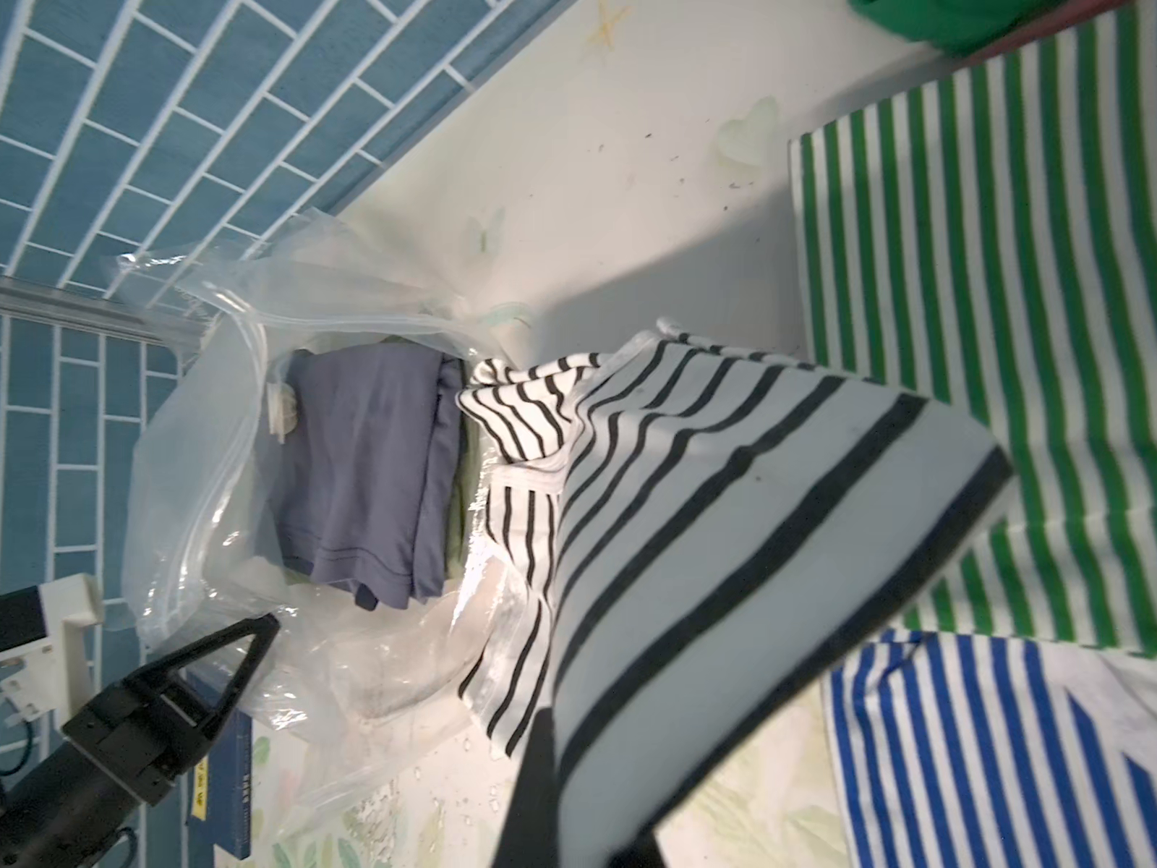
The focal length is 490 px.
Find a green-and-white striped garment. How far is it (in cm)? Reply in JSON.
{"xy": [1028, 212], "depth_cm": 18.4}
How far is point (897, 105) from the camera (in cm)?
21.2
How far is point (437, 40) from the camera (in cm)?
38.2
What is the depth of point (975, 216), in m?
0.193
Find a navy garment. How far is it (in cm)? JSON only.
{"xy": [373, 447], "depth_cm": 34.8}
